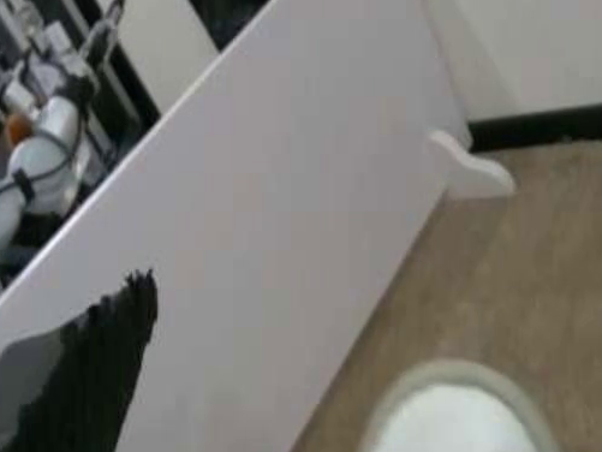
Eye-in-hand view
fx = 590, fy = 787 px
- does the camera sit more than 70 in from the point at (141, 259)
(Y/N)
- N
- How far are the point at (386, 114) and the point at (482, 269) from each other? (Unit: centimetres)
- Just about 26.5 cm.
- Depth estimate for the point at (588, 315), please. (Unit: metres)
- It's 0.724 m away.
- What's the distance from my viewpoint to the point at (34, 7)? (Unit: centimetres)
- Roughly 256.6 cm from the viewpoint.
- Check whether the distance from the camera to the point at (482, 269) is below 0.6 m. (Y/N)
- N
